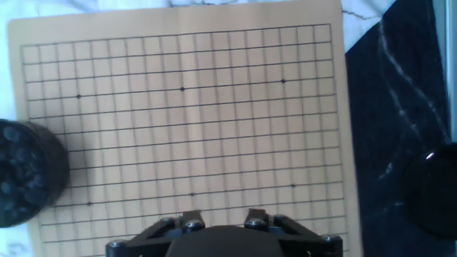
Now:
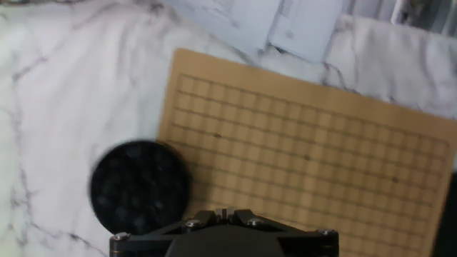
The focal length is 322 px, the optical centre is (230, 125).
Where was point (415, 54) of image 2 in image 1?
out of view
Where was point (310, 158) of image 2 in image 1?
[185, 87]
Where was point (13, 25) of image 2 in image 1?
out of view
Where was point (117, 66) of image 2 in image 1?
out of view
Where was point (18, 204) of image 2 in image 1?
out of view
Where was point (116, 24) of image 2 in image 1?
out of view
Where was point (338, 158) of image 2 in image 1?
[217, 78]
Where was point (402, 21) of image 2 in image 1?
out of view
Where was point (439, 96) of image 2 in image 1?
out of view
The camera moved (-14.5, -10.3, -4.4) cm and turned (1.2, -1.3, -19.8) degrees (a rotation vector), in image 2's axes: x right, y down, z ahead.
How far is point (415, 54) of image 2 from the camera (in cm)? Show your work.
Same point in image 1: out of view, so can't triangulate
Estimated depth ≈ 46.6 cm
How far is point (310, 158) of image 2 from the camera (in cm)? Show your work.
Same point in image 1: (185, 87)
Lens distortion: small
With the camera's turn undone = (185, 87) rotated by (-1.2, 1.3, 19.8) degrees = (207, 82)
Disparity in x = 207 − 310 = -103 px
Pixels from centre = 207 − 230 = -23 px
Depth = (focal length × move right − pixels from centre × move ahead) / disparity = (322 × (-14.5) − (-23) × (-4.4)) / (-103) = (-4669 − 101.2) / (-103) = -4770.2 / (-103) = 46.3 cm
